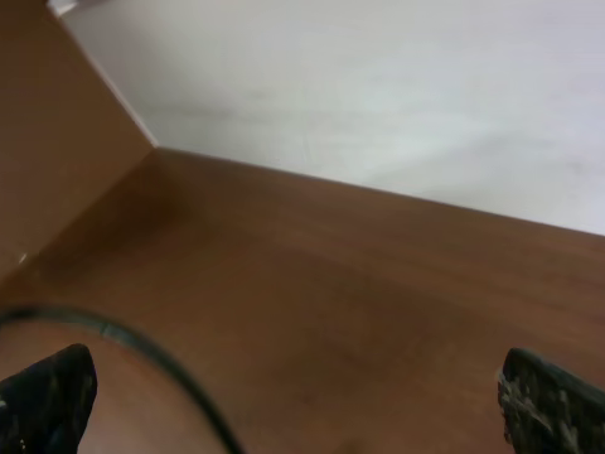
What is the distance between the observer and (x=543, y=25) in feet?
1.15

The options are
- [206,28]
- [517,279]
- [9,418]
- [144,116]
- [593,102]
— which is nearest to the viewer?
[9,418]

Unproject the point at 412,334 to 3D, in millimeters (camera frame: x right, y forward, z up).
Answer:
(127, 474, -125)

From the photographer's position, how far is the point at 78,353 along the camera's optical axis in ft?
0.29

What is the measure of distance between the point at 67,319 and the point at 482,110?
2.439 feet

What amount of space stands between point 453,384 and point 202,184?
64.2cm

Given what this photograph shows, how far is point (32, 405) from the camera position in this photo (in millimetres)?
73

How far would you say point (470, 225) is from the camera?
1.806ft

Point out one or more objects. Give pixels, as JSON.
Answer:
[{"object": "thin black cord", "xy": [150, 351]}]

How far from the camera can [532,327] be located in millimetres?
430

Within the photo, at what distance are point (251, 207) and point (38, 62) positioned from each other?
1.943ft

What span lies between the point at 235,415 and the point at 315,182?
0.41 m

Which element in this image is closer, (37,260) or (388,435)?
(388,435)

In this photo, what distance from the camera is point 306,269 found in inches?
23.77

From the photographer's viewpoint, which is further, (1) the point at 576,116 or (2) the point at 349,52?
(2) the point at 349,52

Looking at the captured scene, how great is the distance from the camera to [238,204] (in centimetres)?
77.8

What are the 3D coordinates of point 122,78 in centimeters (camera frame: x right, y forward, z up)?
(-41.4, 93.4, 34.2)

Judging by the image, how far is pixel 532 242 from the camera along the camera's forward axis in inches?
19.67
